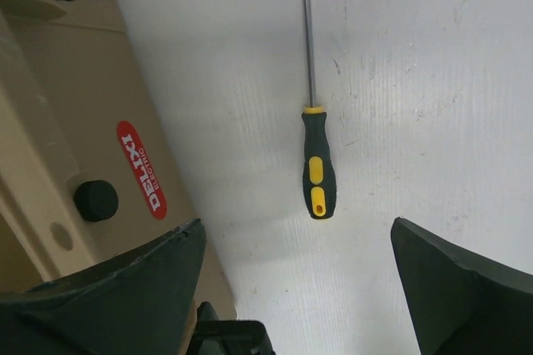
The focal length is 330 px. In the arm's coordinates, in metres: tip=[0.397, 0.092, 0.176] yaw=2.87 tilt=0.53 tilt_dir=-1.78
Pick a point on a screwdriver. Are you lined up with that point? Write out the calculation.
Screwdriver: at (320, 183)
Spot straight below the gripper: (306, 146)
Gap right in the picture ≈ 0.012 m
Gap up in the picture ≈ -0.030 m
Picture right, in the arm's axes = (cos(yaw), sin(yaw)) = (cos(2.87), sin(2.87)) = (-0.963, 0.268)
Picture up, in the arm's axes = (-sin(yaw), cos(yaw)) = (-0.268, -0.963)
Move = gap right · picture right + gap up · picture up = 0.012 · (-0.963, 0.268) + (-0.030) · (-0.268, -0.963) = (-0.004, 0.032) m
Goal = tip + move = (0.397, 0.092) + (-0.004, 0.032) = (0.393, 0.124) m
Length of the move = √((-0.004)² + 0.032²) = 0.032 m
Lined up (within 0.02 m)? 0.032 ≥ 0.02, so no
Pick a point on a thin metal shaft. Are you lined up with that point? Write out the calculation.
Thin metal shaft: at (311, 85)
Spot straight below the gripper: (306, 146)
Gap right in the picture ≈ 0.005 m
Gap up in the picture ≈ 0.049 m
Picture right, in the arm's axes = (cos(yaw), sin(yaw)) = (cos(2.87), sin(2.87)) = (-0.963, 0.268)
Picture up, in the arm's axes = (-sin(yaw), cos(yaw)) = (-0.268, -0.963)
Move = gap right · picture right + gap up · picture up = 0.005 · (-0.963, 0.268) + 0.049 · (-0.268, -0.963) = (-0.018, -0.046) m
Goal = tip + move = (0.397, 0.092) + (-0.018, -0.046) = (0.379, 0.046) m
Length of the move = √((-0.018)² + (-0.046)²) = 0.049 m
Lined up (within 0.02 m)? 0.049 ≥ 0.02, so no
